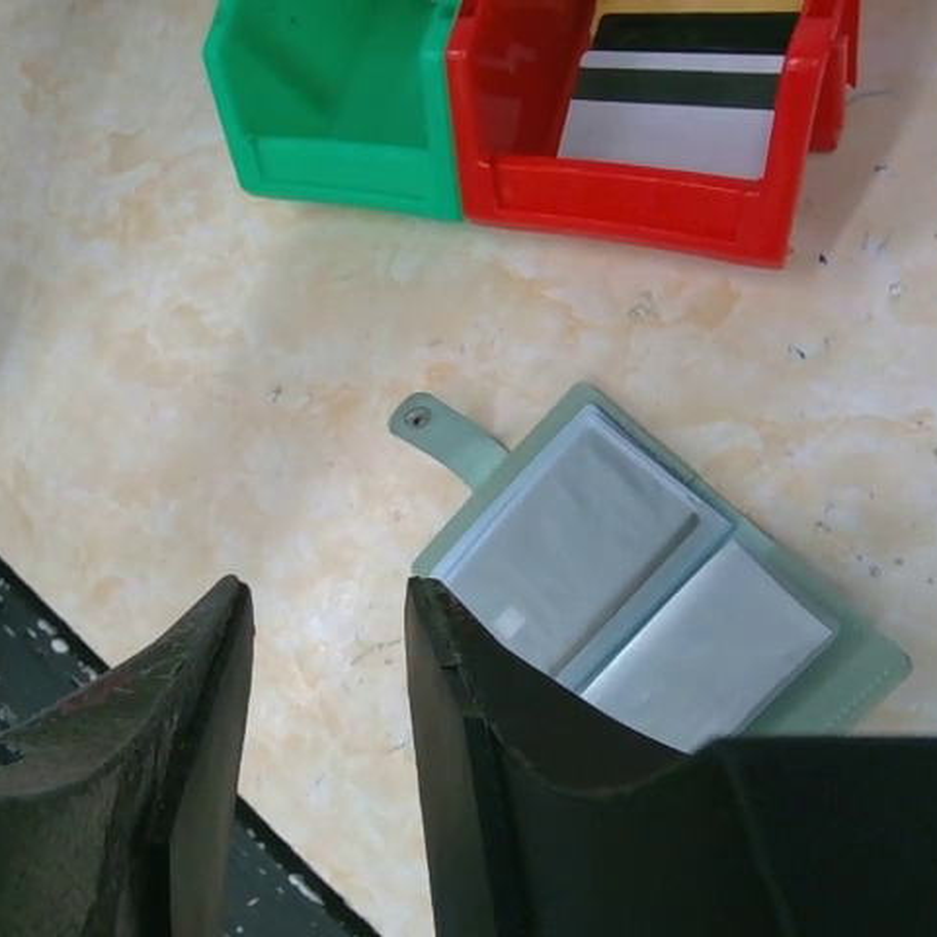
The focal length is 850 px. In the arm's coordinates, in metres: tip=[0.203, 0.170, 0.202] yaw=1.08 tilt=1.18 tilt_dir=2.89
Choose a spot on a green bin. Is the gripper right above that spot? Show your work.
Green bin: at (326, 67)
Where the gripper would land: (594, 638)
Error right in the image ≈ -0.100 m
Error up in the image ≈ 0.266 m
Image right, in the arm's axes = (cos(yaw), sin(yaw)) = (cos(1.08), sin(1.08)) = (0.471, 0.882)
Image up, in the arm's axes = (-sin(yaw), cos(yaw)) = (-0.882, 0.471)
Move = error right × image right + error up × image up = -0.100 × (0.471, 0.882) + 0.266 × (-0.882, 0.471) = (-0.282, 0.037) m
Target = tip + move = (0.203, 0.170) + (-0.282, 0.037) = (-0.079, 0.207) m
Distance to move = √((-0.282)² + 0.037²) = 0.284 m
Lined up (within 0.02 m)? 0.284 ≥ 0.02, so no
